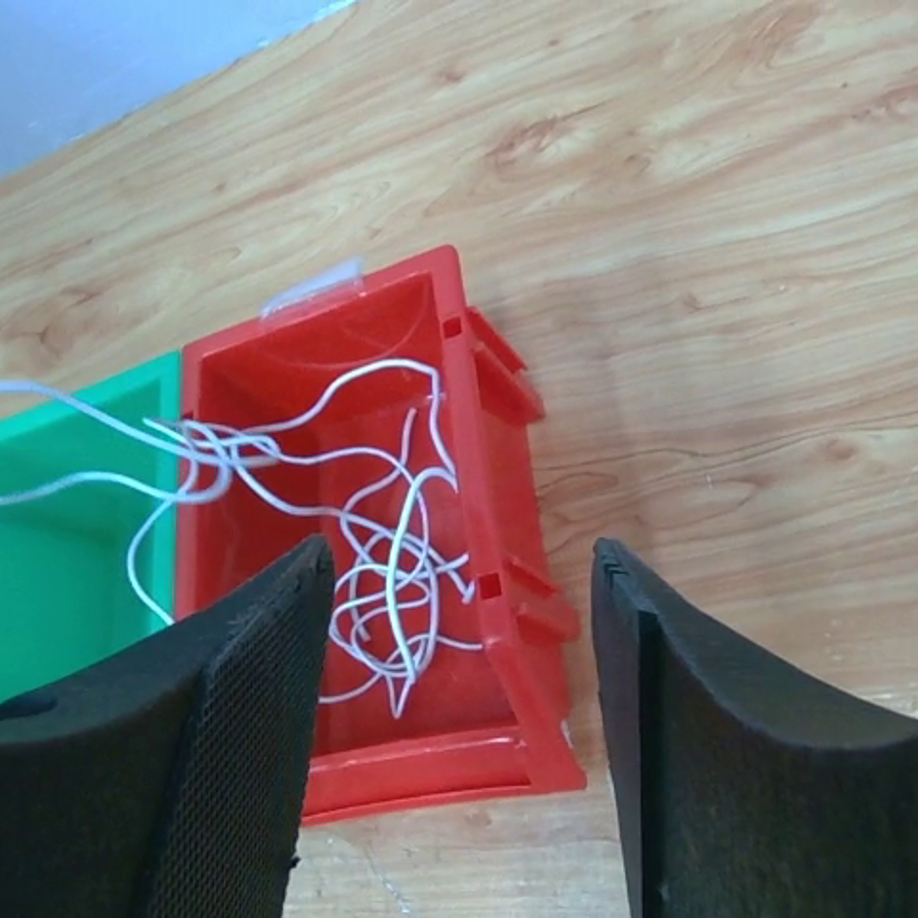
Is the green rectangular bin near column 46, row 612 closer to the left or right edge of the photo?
left

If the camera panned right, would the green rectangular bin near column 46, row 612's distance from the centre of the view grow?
yes

